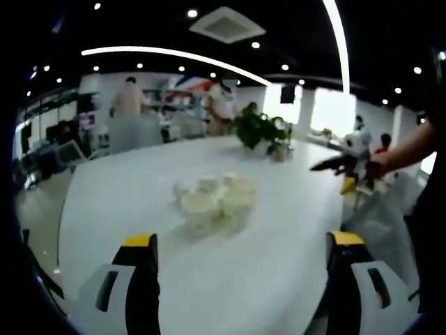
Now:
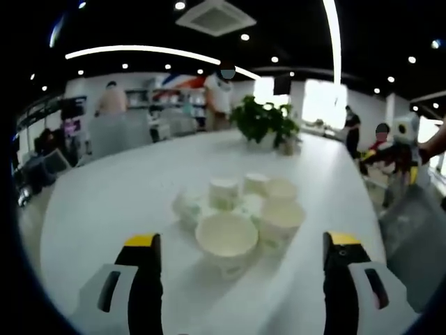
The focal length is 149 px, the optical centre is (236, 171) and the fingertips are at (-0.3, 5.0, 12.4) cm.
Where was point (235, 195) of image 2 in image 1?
[213, 185]
